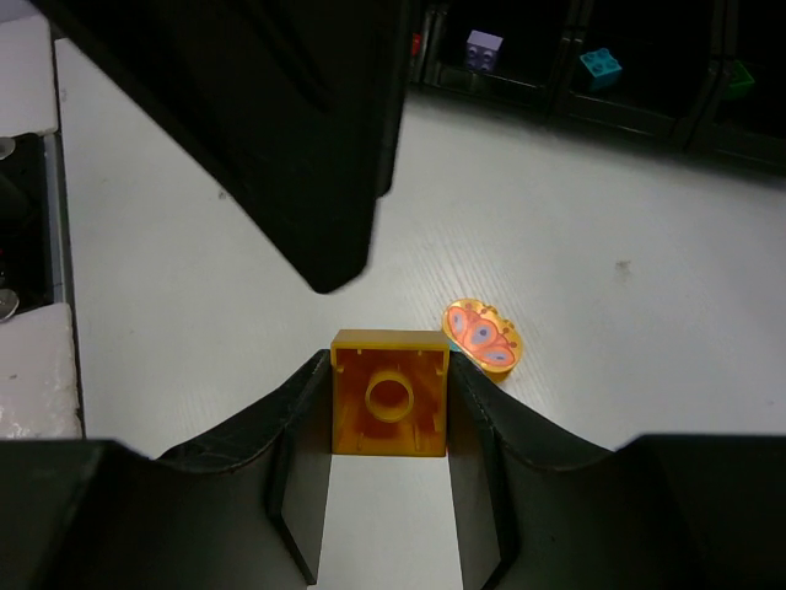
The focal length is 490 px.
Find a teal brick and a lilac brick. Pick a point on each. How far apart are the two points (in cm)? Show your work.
Teal brick: at (601, 65), depth: about 46.6 cm
Lilac brick: at (483, 49), depth: about 46.9 cm
Offset in the image plane: about 11.5 cm
Depth offset = 46.9 - 46.6 = 0.3 cm
Straight-line distance = sqrt(offset in the image plane^2 + depth offset^2) = sqrt(11.5^2 + 0.3^2) = 11.5 cm
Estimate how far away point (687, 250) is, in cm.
40.5
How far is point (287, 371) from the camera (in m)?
0.37
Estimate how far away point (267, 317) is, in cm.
38.6
